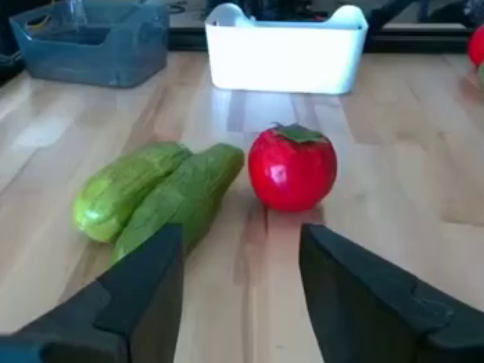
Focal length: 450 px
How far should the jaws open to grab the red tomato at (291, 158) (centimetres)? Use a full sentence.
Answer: The red tomato at (291, 158) is approximately 6.4 cm in width.
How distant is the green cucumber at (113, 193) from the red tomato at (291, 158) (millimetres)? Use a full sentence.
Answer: distance from the red tomato at (291, 158) to the green cucumber at (113, 193) is roughly 129 mm
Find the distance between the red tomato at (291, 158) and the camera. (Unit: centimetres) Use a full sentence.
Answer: The z-distance from the camera to the red tomato at (291, 158) is 32.1 cm.
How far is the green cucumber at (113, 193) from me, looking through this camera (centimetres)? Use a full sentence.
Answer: Relative to the camera, the green cucumber at (113, 193) sits at a depth of 31.5 cm.
